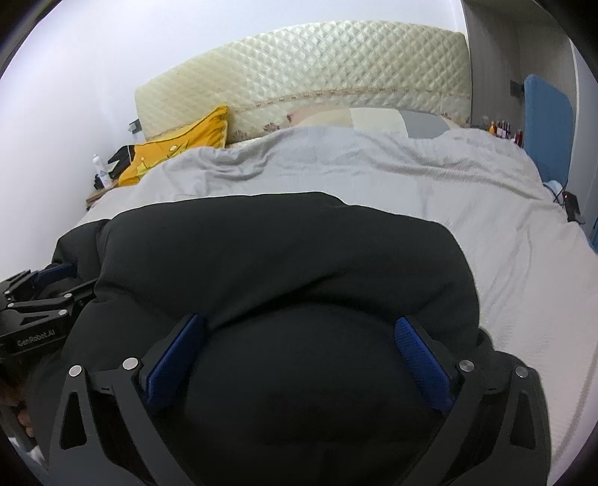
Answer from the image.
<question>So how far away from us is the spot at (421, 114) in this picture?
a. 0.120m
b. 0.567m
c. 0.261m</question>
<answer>b</answer>
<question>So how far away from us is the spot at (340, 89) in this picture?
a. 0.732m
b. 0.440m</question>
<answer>a</answer>
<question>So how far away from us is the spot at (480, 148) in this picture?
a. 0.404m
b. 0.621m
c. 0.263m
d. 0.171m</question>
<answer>a</answer>
